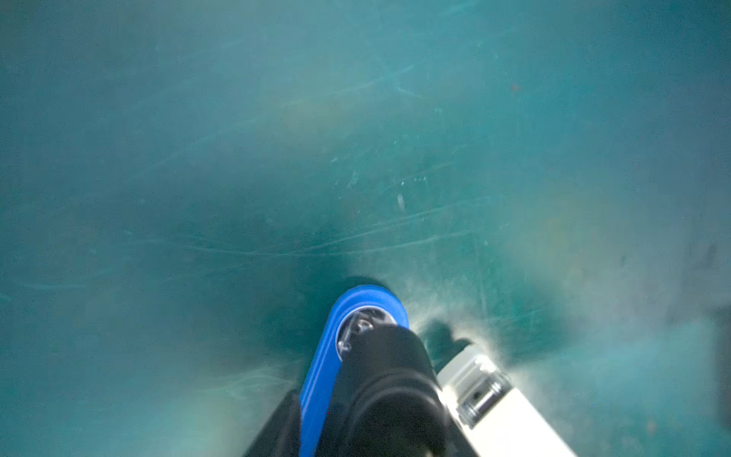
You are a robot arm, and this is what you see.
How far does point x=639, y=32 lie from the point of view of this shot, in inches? About 5.0 in from the camera.
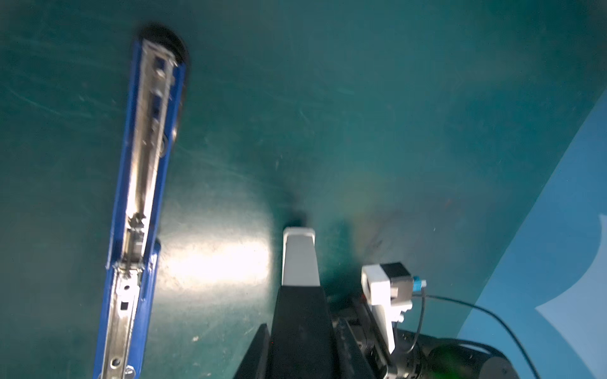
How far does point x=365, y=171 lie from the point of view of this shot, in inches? About 9.4 in from the camera.
